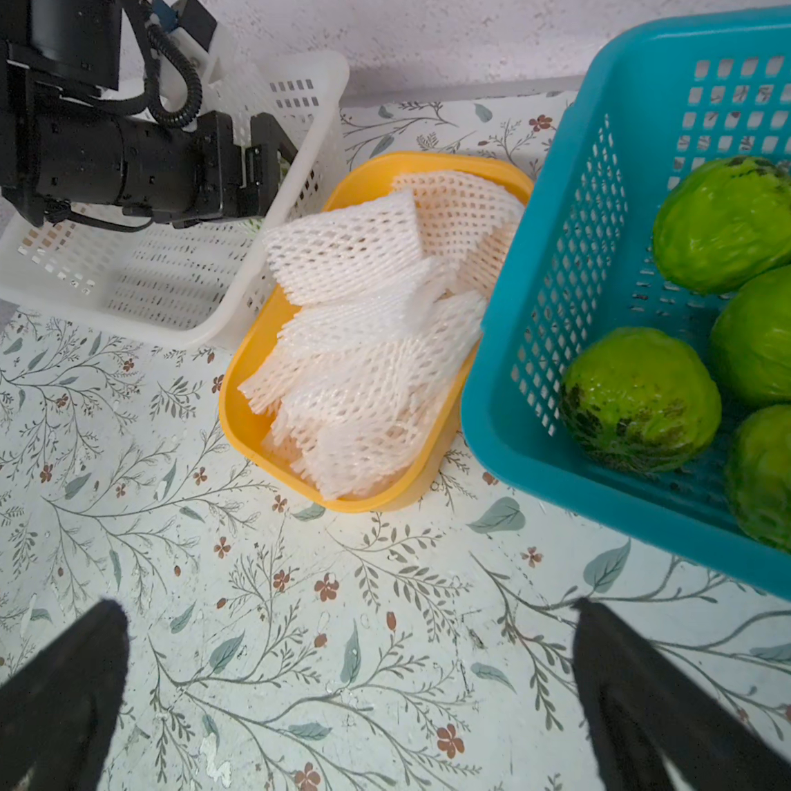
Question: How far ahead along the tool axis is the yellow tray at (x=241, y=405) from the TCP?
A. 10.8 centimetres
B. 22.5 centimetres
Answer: B

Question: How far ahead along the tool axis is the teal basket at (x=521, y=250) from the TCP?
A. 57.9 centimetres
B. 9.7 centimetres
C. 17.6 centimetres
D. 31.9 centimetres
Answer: C

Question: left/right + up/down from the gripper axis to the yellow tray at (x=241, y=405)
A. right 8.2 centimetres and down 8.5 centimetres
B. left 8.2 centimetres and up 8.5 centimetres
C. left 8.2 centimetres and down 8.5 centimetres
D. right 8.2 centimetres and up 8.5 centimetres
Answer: C

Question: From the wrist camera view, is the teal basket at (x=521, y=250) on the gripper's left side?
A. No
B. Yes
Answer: A

